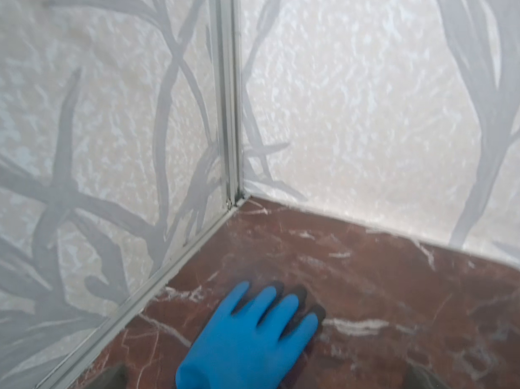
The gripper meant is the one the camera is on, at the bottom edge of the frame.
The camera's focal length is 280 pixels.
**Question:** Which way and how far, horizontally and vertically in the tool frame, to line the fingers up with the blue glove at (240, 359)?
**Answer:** The in-plane displacement from the gripper axis to the blue glove at (240, 359) amounts to 1.8 cm to the left and 11.7 cm down.

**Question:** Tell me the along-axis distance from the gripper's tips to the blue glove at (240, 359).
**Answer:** The gripper's remaining advance to be level with the blue glove at (240, 359) is 10.0 cm.

